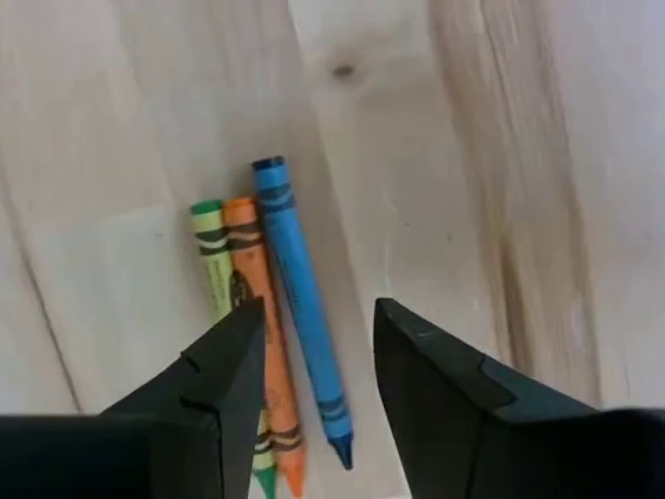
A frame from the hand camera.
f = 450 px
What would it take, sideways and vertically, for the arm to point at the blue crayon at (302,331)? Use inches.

left by 0.2 inches, down by 0.3 inches

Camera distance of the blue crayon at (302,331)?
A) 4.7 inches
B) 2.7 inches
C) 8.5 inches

A

